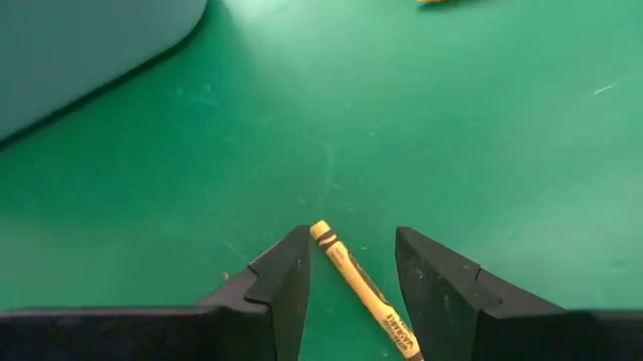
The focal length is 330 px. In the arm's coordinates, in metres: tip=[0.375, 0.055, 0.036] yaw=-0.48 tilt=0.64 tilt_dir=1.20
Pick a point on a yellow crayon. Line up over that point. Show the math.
Yellow crayon: pixel (400, 334)
Where the gripper would land: (354, 250)
Gap right in the picture ~ 0.018 m
Gap up in the picture ~ -0.035 m
Picture right, in the arm's axes = (cos(yaw), sin(yaw)) = (cos(-0.48), sin(-0.48)) = (0.887, -0.462)
Picture up, in the arm's axes = (-sin(yaw), cos(yaw)) = (0.462, 0.887)
Move = gap right * picture right + gap up * picture up = 0.018 * (0.887, -0.462) + (-0.035) * (0.462, 0.887) = (0.000, -0.039) m
Target = tip + move = (0.375, 0.055) + (0.000, -0.039) = (0.375, 0.016) m
Distance to move = sqrt(0.000**2 + (-0.039)**2) = 0.039 m
Already lined up (within 0.02 m)? 0.039 >= 0.02, so no
